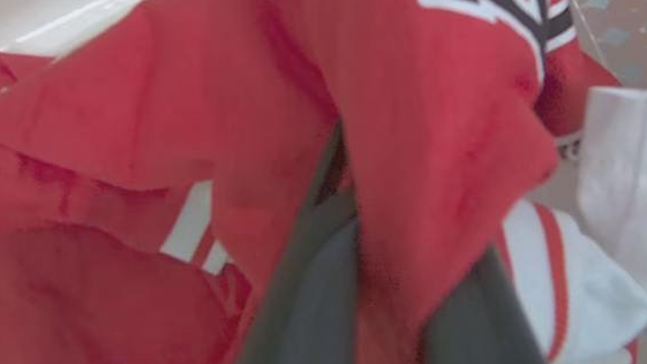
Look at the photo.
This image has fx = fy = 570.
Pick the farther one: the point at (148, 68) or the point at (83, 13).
the point at (83, 13)
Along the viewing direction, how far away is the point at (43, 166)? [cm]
15.1 cm
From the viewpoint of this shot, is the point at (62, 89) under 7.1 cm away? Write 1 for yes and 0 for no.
0
